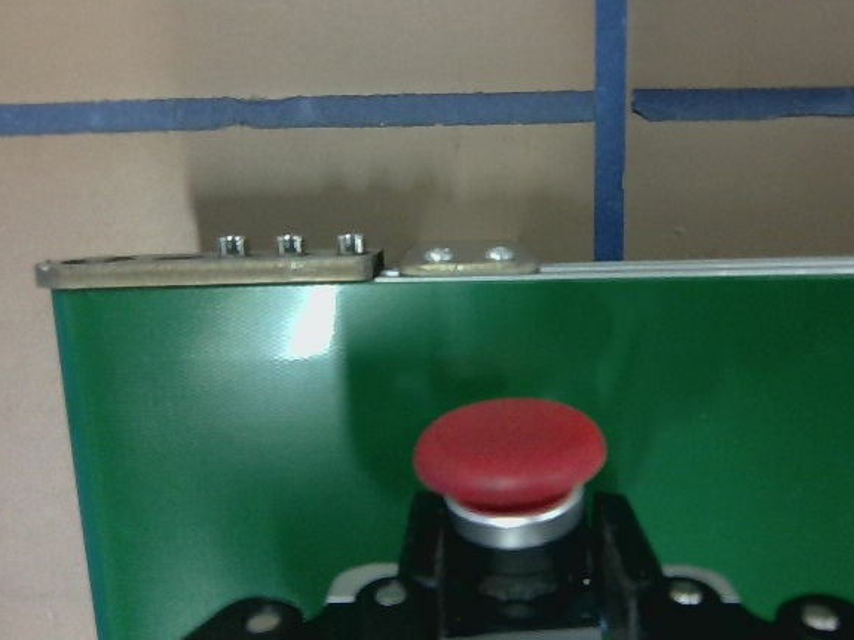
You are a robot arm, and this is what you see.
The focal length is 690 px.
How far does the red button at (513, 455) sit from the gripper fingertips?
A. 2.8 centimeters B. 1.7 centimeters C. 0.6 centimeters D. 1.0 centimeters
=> A
